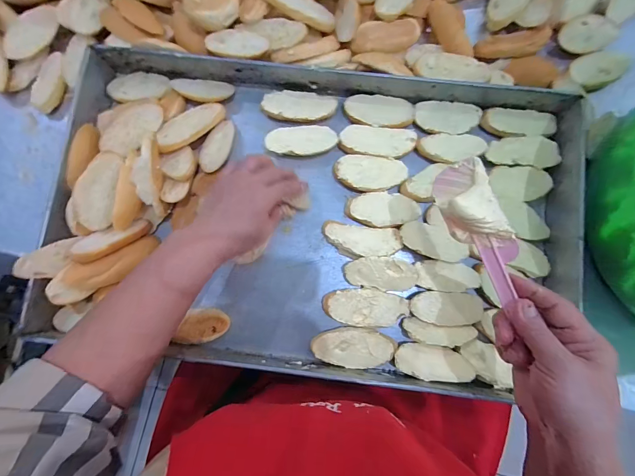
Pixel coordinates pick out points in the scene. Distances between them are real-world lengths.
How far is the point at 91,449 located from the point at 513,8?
2.111 feet

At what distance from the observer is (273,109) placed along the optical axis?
403mm

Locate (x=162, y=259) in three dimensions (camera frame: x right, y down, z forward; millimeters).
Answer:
(-144, 20, 285)

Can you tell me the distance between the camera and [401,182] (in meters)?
0.39

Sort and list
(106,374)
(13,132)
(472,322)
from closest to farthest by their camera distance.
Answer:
1. (106,374)
2. (472,322)
3. (13,132)

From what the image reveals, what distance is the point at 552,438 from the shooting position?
235 millimetres

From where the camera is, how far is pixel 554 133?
393 mm

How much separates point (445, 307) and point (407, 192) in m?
0.15

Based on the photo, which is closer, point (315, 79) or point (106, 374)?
point (106, 374)

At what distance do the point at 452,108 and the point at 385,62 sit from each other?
0.357 feet

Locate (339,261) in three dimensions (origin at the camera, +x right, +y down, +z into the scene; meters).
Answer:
(0.028, 0.029, 0.391)

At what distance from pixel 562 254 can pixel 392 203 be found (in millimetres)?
209

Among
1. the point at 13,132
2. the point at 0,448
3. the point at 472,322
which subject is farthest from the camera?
the point at 13,132

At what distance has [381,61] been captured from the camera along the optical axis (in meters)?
0.37

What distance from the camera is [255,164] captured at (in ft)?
1.14

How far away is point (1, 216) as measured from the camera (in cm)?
42.1

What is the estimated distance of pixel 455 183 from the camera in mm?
270

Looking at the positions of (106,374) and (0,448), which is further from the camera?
(106,374)

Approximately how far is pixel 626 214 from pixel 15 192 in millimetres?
735

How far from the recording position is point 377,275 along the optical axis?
37.2cm

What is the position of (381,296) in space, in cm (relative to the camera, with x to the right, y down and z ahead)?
(7.7, 7.1, 37.0)

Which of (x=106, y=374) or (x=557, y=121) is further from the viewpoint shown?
(x=557, y=121)

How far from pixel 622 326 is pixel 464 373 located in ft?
0.72
